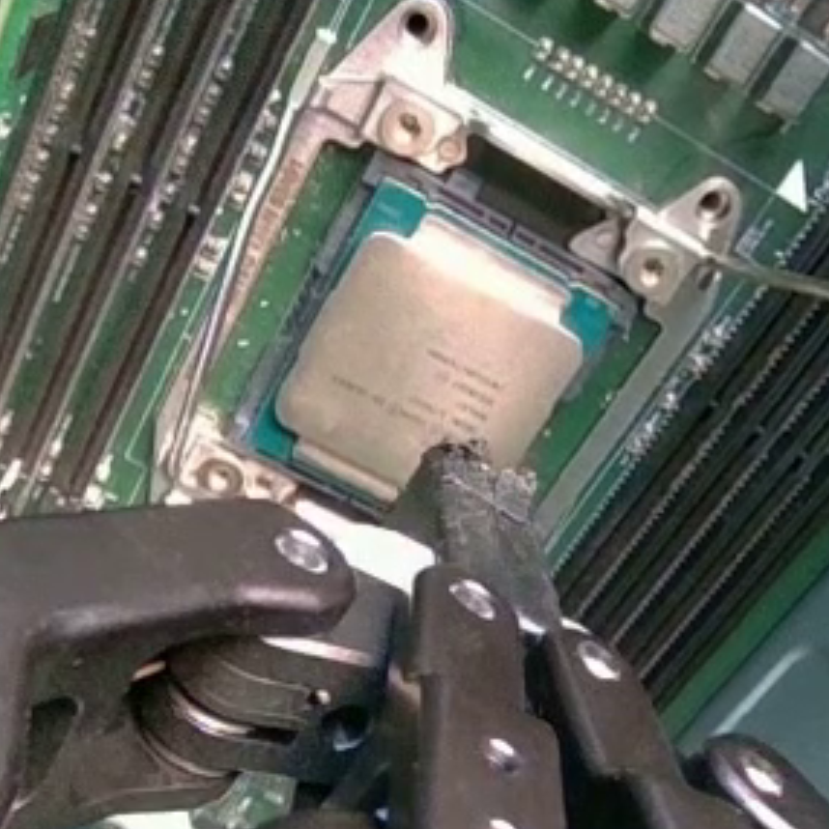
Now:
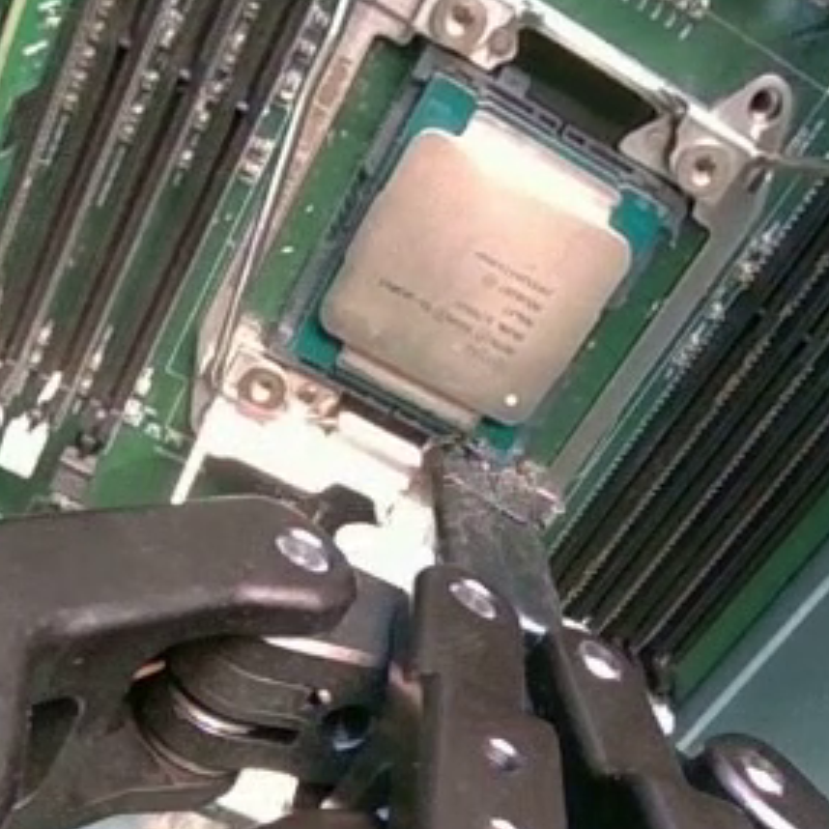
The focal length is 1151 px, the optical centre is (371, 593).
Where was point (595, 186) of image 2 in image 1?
[546, 286]
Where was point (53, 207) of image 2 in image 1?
[10, 303]
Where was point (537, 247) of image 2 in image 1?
[489, 345]
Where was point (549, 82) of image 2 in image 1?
[499, 185]
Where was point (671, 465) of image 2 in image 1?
[627, 548]
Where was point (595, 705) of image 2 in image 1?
on the gripper
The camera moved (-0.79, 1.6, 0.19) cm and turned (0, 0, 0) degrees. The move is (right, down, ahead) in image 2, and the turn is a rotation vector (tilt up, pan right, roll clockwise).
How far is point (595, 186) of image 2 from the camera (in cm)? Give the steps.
Same point in image 1: (546, 286)
Lens distortion: small
Without the rotation = (546, 286) rotated by (0, 0, 0) degrees = (546, 286)
Disparity in y = 286 - 186 = 100 px
Pixels from centre = 286 - 593 = -307 px
Depth = (focal length × move down - pixels from centre × move ahead) / disparity = (1151 × 1.6 - (-307) × 0.19) / 100 = (1841.6 - (-58.33)) / 100 = 1899.93 / 100 = 19.0 cm
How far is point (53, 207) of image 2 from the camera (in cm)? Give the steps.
Same point in image 1: (10, 303)
Lens distortion: small
Without the rotation = (10, 303) rotated by (0, 0, 0) degrees = (10, 303)
Disparity in y = 303 - 207 = 96 px
Pixels from centre = 303 - 593 = -290 px
Depth = (focal length × move down - pixels from centre × move ahead) / disparity = (1151 × 1.6 - (-290) × 0.19) / 96 = (1841.6 - (-55.1)) / 96 = 1896.7 / 96 = 19.8 cm
